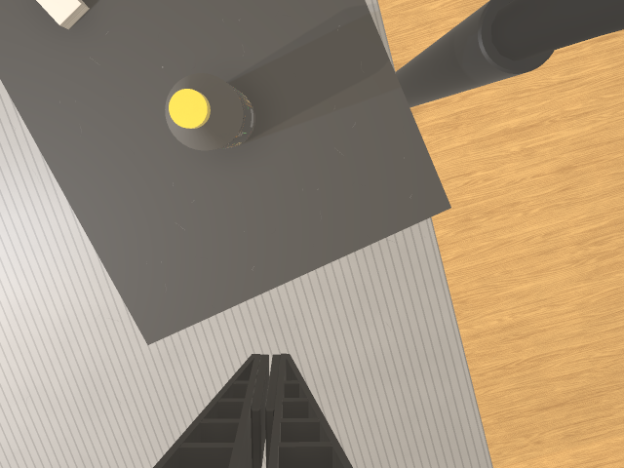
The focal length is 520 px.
Guess how far the surface at (423,462) is from the lens. Roughly is fine. Write numbers in words.
Answer: Twenty-six inches
The bottle at (214,113) — depth? Roughly is fine. Write numbers in words.
Answer: Seventeen inches
So how far away from us is the surface at (175,69) in this picture? Roughly is fine. Write numbers in words.
Answer: Twenty-three inches
Estimate, in the real 3D scene, the distance from the surface at (175,69) to the bottle at (214,113). Roughly is fine. Write numbers in words.
Answer: Seven inches
How far is it from the surface at (185,195) over to the surface at (108,228)? Roughly is fine. Write numbers in words.
Answer: Four inches
